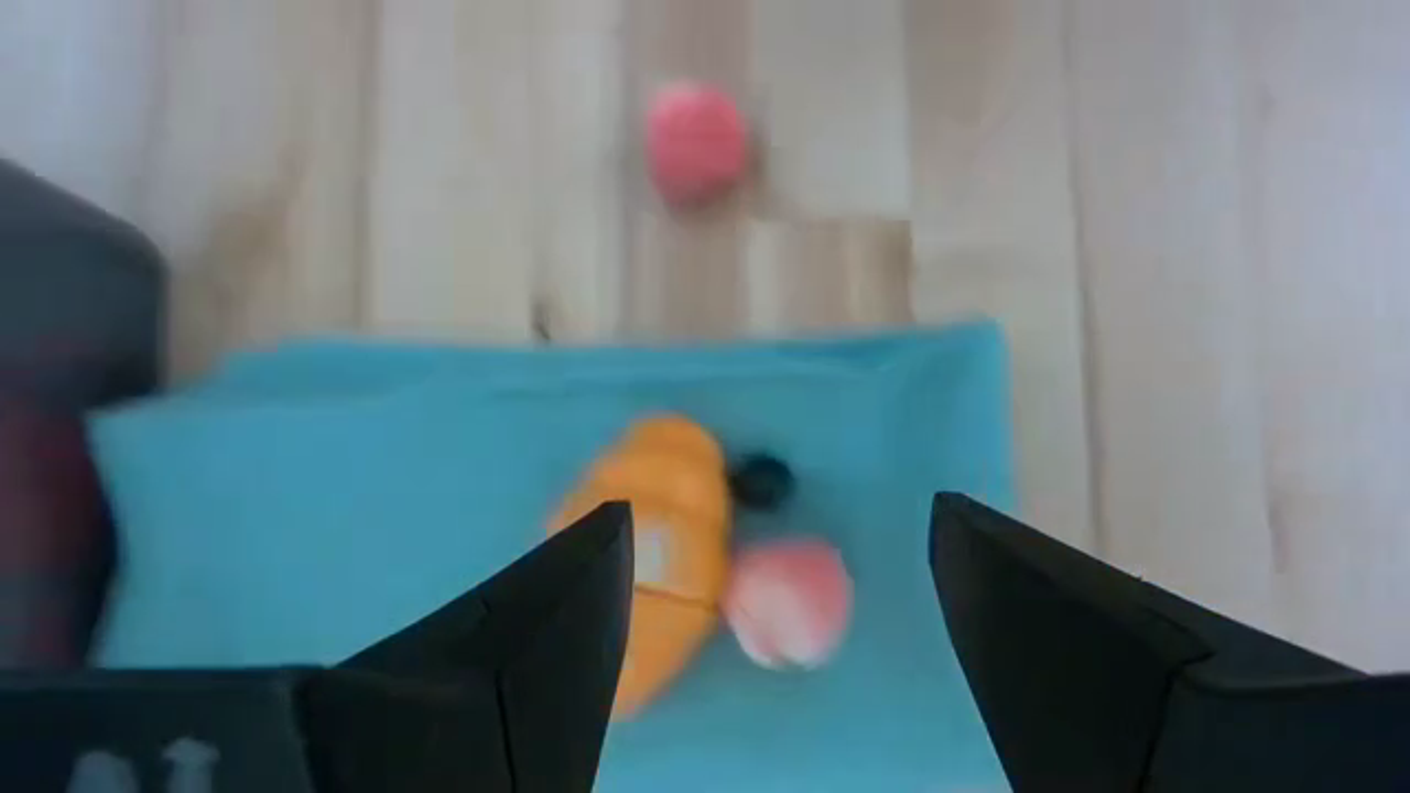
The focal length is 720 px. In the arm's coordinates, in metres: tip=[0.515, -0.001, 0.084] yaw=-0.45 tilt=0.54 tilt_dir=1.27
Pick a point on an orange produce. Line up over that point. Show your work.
Orange produce: at (659, 560)
Spot straight below the gripper: (779, 531)
Offset right in the picture: about -0.025 m
Offset up in the picture: about -0.006 m
Picture right, in the arm's axes = (cos(yaw), sin(yaw)) = (cos(-0.45), sin(-0.45)) = (0.900, -0.435)
Picture up, in the arm's axes = (-sin(yaw), cos(yaw)) = (0.435, 0.900)
Move = offset right * picture right + offset up * picture up = -0.025 * (0.900, -0.435) + (-0.006) * (0.435, 0.900) = (-0.025, 0.005) m
New position = tip + move = (0.515, -0.001) + (-0.025, 0.005) = (0.490, 0.004) m
Length of the move = sqrt((-0.025)^2 + 0.005^2) = 0.025 m
Lined up to begin with (within 0.02 m)? 0.025 >= 0.02, so no
